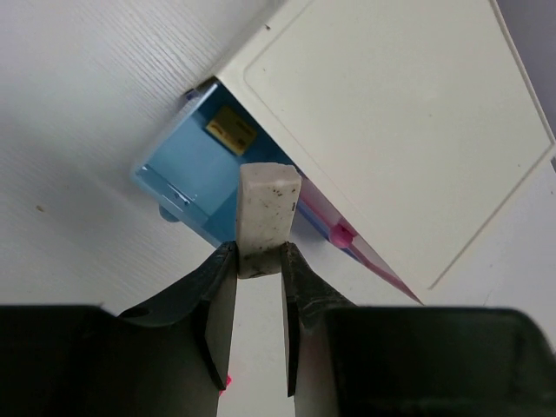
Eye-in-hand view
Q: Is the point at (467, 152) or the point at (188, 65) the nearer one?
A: The point at (467, 152) is closer to the camera.
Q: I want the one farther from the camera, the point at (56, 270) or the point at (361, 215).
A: The point at (56, 270).
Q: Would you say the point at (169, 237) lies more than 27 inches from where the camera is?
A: no
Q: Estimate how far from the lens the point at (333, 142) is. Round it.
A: Approximately 8 inches.
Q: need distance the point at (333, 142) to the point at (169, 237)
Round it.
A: Somewhere around 8 inches.
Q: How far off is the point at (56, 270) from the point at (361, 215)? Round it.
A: Estimated: 11 inches.
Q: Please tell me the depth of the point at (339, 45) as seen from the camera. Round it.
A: The point at (339, 45) sits about 7 inches away.
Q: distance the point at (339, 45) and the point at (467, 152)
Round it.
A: ~5 inches
